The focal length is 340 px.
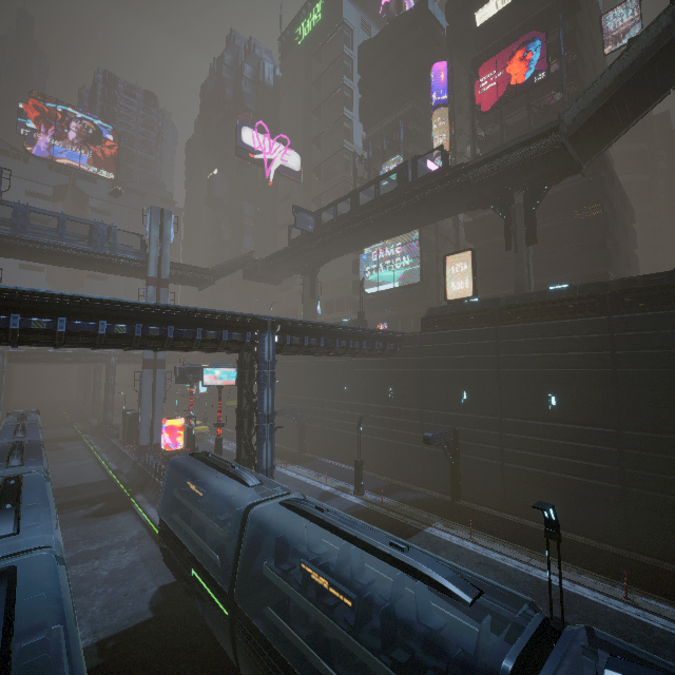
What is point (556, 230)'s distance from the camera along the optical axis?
29656 mm

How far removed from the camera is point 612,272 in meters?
28.5

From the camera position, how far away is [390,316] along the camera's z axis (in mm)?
42875

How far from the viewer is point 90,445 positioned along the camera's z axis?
4422cm

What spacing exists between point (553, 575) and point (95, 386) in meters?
77.4

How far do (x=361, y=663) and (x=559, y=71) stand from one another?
44602mm

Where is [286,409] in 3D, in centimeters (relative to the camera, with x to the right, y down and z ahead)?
(-537, 759, 3544)

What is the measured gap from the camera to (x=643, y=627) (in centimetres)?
1201

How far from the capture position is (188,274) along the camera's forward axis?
41094mm

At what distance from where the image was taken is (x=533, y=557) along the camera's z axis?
54.0 ft

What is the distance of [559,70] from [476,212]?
1356cm

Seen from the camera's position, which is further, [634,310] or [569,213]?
[569,213]

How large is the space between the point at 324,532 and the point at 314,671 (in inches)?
377

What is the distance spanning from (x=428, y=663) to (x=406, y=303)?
3707 centimetres

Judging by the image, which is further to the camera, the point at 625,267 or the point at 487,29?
the point at 487,29

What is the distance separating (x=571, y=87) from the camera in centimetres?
3066

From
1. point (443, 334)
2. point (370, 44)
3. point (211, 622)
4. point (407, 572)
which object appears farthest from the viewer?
point (370, 44)

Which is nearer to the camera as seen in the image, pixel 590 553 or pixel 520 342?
pixel 590 553

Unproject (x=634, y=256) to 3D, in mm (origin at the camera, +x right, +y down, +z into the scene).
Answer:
(31641, -8599, 35969)

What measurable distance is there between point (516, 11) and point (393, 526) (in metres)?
48.8

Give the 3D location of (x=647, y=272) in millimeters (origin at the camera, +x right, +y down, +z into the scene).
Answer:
(54859, -11495, 59812)

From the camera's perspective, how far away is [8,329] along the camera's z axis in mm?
12523

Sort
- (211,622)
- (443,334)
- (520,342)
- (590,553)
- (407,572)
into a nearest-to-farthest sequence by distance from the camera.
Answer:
(407,572) → (211,622) → (590,553) → (520,342) → (443,334)
